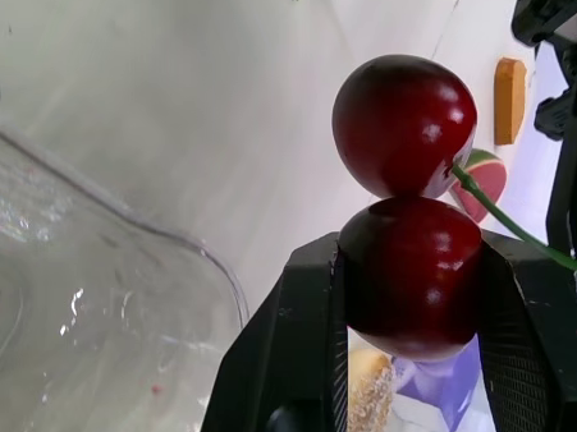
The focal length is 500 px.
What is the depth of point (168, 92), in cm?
20.1
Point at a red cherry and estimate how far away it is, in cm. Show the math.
Location: (404, 115)
Edge pixels: (333, 126), (474, 126)
Size in the image = 474 - 333 = 141 px
Physical size ≈ 2.8 cm
Depth = focal length · physical size / size in the image = 500 · 2.8 / 141 = 9.9 cm
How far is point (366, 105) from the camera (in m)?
0.095
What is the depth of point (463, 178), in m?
0.108
